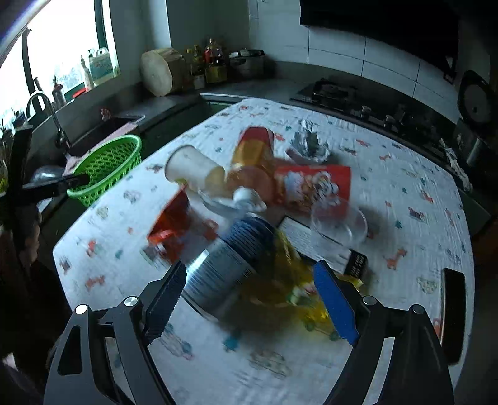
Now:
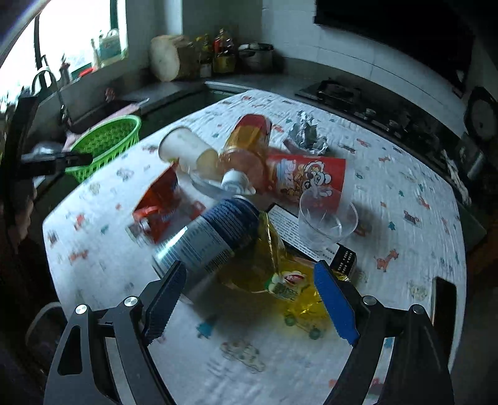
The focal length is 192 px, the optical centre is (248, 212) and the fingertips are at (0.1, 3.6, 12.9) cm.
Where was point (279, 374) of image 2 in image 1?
[305, 377]
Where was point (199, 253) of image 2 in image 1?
[223, 274]
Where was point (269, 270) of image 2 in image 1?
[289, 283]
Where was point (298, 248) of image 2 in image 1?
[312, 258]
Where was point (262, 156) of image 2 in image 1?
[269, 170]
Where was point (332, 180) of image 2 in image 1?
[340, 189]
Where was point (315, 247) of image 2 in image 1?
[328, 255]
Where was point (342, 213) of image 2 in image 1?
[351, 218]
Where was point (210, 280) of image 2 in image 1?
[234, 298]
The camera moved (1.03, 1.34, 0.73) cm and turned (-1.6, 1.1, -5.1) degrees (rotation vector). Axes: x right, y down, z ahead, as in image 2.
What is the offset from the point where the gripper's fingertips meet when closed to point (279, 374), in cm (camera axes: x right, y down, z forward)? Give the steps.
Same point in image 1: (305, 377)
Lens distortion: too large to triangulate
Depth by eye ≈ 13.7 cm
Right of the camera ≈ 3.1 cm
Down from the camera ≈ 16.0 cm
Offset = (right, down, depth) − fingertips = (3.1, 16.0, 13.7) − (0.1, 3.6, 12.9) = (3.0, 12.4, 0.8) cm
If I closed now, would that point be between the fingertips? no
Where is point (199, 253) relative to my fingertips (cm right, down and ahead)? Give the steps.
Same point in image 1: (223, 274)
Lens distortion: small
With the camera's turn undone = (223, 274) rotated by (1.6, -1.1, 5.1) degrees = (214, 266)
Shift in x = 214 − 199 = 15 px
Pixels from centre = 214 − 248 = -34 px
Depth = (focal length × move right − pixels from centre × move ahead) / shift = (192 × 1.03 − (-34) × 0.73) / 15 = (197.76 − (-24.82)) / 15 = 222.58 / 15 = 14.8 cm
Right of the camera ≈ -3.9 cm
Down from the camera ≈ 3.3 cm
Offset = (right, down, depth) − fingertips = (-3.9, 3.3, 14.8) − (0.1, 3.6, 12.9) = (-4.0, -0.3, 1.9) cm
If I closed now, would that point be between the fingertips? no
